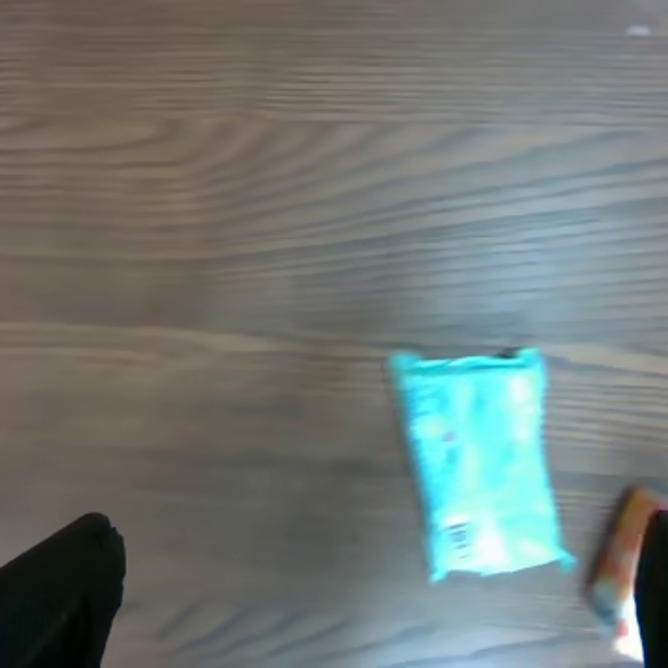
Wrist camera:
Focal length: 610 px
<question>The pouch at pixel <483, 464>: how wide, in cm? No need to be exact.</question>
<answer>7 cm wide.</answer>
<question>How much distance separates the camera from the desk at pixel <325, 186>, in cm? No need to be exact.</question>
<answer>Approximately 35 cm.</answer>
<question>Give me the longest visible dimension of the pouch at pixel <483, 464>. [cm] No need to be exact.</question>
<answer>About 12 cm.</answer>
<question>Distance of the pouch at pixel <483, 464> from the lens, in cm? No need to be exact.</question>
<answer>Close to 31 cm.</answer>
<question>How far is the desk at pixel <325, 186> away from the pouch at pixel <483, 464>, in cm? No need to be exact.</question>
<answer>roughly 18 cm</answer>
